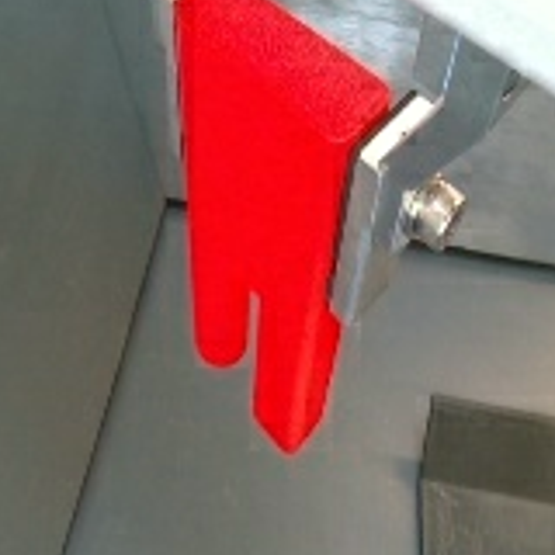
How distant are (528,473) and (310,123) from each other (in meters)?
0.287

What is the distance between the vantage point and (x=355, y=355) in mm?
388

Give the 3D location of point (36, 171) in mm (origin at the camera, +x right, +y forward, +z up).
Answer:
(-158, 347, 52)

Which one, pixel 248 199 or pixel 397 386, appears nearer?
pixel 248 199

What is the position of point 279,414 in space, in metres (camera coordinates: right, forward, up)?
(0.000, 0.177, -0.034)

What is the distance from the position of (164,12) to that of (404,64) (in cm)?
31.9

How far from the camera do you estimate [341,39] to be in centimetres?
42.4

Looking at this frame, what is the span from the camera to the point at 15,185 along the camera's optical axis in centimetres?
33.3

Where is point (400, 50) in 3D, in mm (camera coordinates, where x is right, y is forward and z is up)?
(92, 420, 127)

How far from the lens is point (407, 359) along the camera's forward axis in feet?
1.277

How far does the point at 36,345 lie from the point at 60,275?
4.1cm

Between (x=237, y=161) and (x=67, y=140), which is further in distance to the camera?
(x=67, y=140)

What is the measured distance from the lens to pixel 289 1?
0.426 m

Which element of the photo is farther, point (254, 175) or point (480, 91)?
point (254, 175)

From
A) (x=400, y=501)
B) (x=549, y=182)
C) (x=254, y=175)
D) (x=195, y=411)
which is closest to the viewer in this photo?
(x=254, y=175)

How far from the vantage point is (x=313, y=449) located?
35.1cm

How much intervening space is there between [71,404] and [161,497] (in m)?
0.071

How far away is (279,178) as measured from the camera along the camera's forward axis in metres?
0.125

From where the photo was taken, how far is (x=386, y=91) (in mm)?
115

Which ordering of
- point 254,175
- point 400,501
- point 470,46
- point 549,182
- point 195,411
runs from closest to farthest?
point 470,46 < point 254,175 < point 400,501 < point 195,411 < point 549,182

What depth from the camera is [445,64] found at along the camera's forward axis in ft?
0.325

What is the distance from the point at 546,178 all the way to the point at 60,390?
362 millimetres
